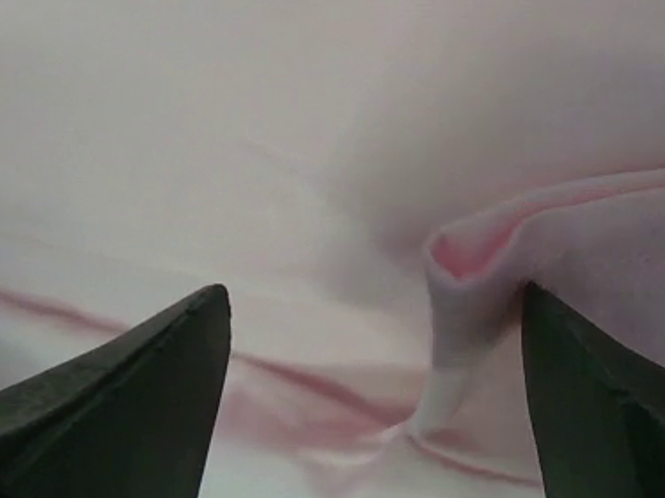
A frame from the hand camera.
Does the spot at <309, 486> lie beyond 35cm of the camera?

no

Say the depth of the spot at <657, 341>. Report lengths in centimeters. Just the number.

14.4

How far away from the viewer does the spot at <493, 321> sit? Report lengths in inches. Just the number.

6.4

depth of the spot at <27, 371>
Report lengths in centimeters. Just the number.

29.7

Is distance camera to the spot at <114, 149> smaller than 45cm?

yes

